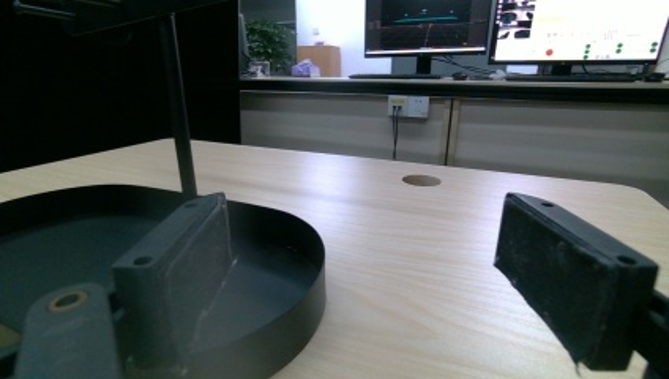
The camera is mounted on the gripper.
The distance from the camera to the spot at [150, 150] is 0.617 meters.
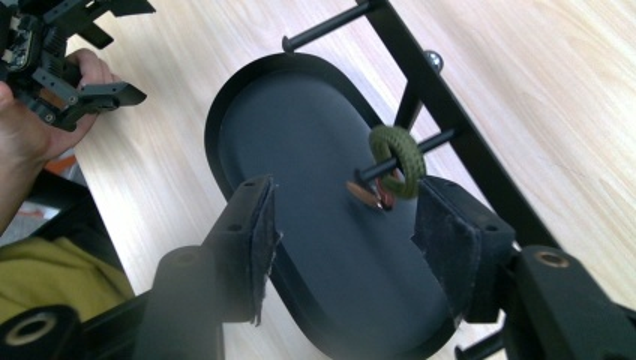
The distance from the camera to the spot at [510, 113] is 0.303 meters.
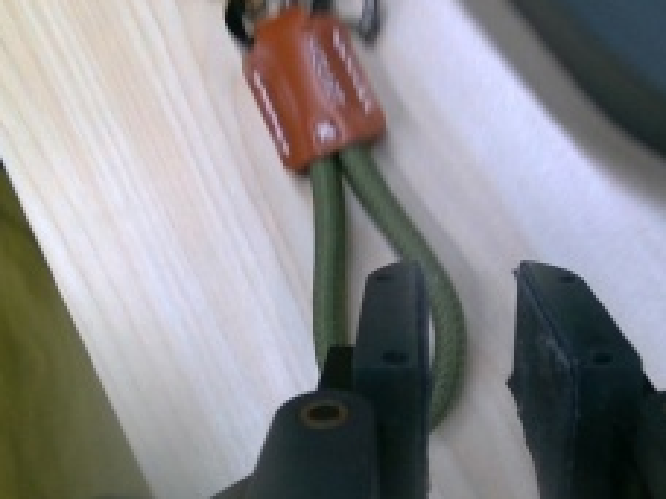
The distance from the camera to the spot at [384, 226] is 0.146 meters.
